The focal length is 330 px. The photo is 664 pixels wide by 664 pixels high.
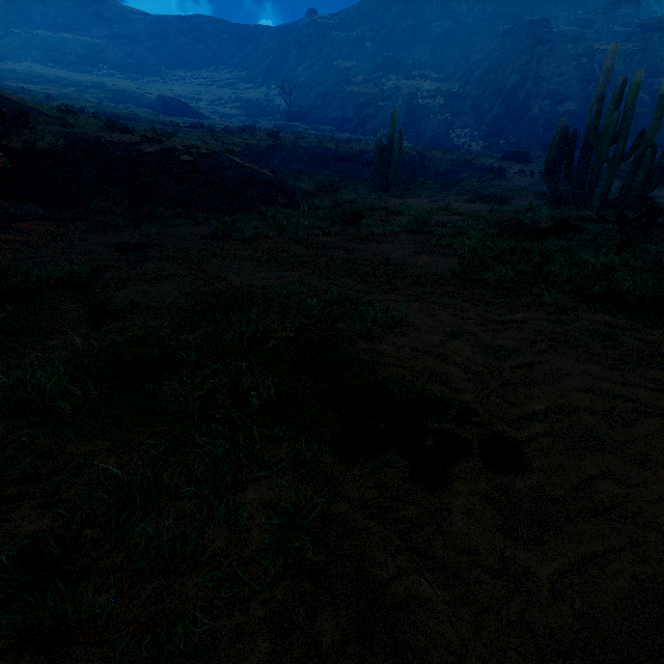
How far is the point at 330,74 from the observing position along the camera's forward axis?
196 ft

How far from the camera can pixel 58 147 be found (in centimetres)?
953

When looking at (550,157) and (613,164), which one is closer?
(613,164)

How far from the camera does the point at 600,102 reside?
516 inches

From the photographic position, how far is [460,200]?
54.7 ft

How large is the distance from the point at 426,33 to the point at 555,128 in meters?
42.4

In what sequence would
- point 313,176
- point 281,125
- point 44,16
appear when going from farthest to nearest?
point 44,16 → point 281,125 → point 313,176

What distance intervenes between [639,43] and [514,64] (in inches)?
535

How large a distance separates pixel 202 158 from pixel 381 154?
11518 millimetres

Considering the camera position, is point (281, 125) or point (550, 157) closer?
point (550, 157)

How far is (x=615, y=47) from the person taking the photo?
40.7ft

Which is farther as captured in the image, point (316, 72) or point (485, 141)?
point (316, 72)

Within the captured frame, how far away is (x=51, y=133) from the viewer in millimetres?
9969

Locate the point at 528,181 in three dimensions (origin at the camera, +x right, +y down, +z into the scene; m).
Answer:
(14.70, -11.29, 24.83)

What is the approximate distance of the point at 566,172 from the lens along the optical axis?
14.7 meters

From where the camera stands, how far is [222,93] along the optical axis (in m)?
65.6

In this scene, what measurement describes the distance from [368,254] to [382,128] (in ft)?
158

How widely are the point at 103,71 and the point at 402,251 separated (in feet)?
329

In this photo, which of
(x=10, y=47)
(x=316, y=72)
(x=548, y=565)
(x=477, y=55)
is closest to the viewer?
(x=548, y=565)

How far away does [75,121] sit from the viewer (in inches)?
509

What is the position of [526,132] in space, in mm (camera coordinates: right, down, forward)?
(22266, -22859, 38000)

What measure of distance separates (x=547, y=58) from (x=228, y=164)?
5188 centimetres

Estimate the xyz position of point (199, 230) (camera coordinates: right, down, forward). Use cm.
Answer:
(-321, -245, 805)
